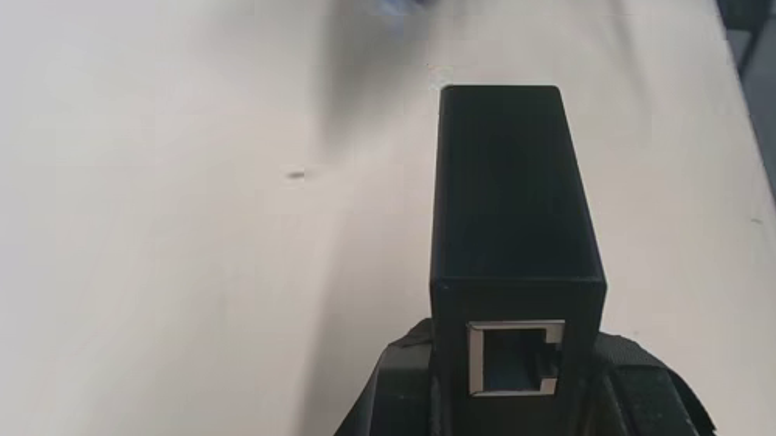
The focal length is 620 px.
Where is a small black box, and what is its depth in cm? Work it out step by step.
Pixel: (517, 284)
Endpoints: (432, 302), (602, 302)
Size in the image = 602 - 432 = 170 px
True size ≈ 2.0 cm
Depth = focal length · true size / size in the image = 620 · 2.0 / 170 = 7.3 cm
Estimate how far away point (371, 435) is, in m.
0.068
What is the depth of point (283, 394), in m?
0.146
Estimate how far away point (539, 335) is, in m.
0.075
